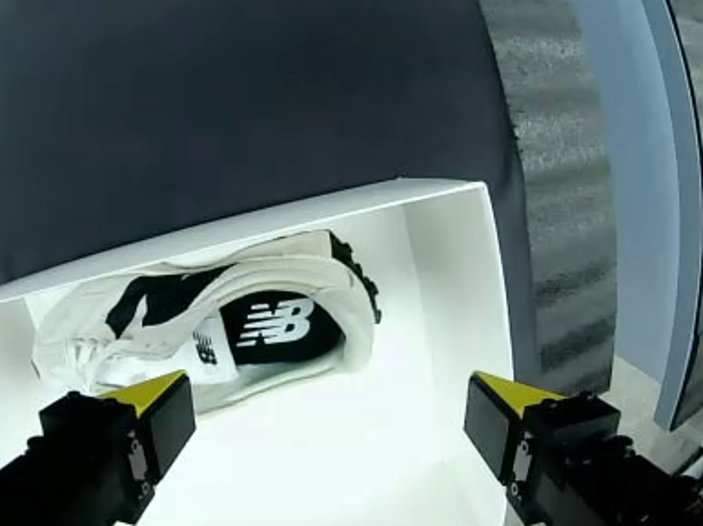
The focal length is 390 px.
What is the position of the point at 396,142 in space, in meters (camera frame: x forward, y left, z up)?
(0.296, -0.036, 0.096)

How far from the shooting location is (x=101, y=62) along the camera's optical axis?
242mm

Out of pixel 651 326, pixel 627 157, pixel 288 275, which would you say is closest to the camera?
pixel 288 275

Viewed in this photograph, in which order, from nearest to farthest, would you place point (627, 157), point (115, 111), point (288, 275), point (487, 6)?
1. point (288, 275)
2. point (115, 111)
3. point (487, 6)
4. point (627, 157)

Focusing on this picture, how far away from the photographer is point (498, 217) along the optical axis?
1.064 feet

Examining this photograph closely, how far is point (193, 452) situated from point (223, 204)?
0.244 metres

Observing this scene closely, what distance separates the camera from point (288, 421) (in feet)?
1.084

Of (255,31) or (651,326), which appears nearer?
(255,31)

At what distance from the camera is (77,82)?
241 mm

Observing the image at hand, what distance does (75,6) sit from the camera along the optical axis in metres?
0.222

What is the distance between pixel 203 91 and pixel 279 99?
0.062 metres

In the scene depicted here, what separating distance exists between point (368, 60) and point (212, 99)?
12.9 centimetres

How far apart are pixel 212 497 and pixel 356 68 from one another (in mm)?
441

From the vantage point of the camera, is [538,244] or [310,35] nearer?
[310,35]

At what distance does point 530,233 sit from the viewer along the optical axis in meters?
0.335

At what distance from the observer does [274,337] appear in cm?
26.3

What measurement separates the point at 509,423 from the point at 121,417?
8.9 centimetres

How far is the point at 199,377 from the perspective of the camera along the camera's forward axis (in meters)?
0.229

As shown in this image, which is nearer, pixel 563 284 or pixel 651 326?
pixel 563 284

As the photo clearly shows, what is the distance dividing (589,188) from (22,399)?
57.9cm

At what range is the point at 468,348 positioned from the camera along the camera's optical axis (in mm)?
241

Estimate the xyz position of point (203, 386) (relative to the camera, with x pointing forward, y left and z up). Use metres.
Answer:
(0.238, 0.099, -0.086)

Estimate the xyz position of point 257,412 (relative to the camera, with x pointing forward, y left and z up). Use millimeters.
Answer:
(324, 83, -137)
